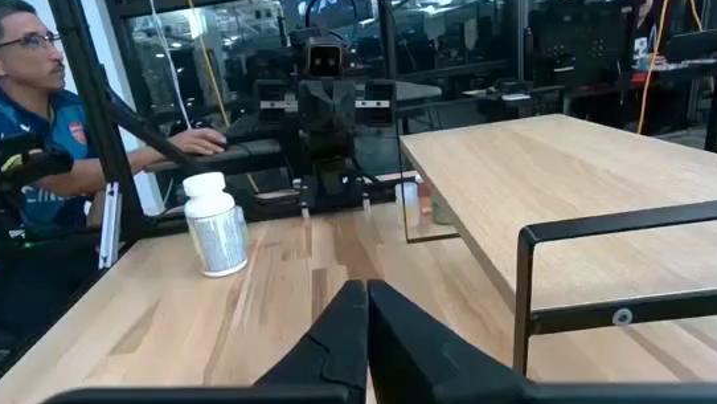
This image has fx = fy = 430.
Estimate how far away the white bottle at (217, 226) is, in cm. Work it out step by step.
Real span ≈ 14.0 cm
Edges: (201, 173), (231, 272)
Apparent span = sqrt((231 - 201)^2 + (272 - 173)^2) = 103 px
Depth = focal length * real span / apparent span = 430 * 14.0 / 103 = 58.4 cm
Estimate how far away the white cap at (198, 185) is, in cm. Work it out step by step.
Real span ≈ 5.3 cm
Edges: (185, 189), (224, 179)
Apparent span = sqrt((224 - 185)^2 + (189 - 179)^2) = 40 px
Depth = focal length * real span / apparent span = 430 * 5.3 / 40 = 57.0 cm
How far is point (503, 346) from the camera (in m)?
0.372
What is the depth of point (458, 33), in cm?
342.7
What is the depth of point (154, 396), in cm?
3.5
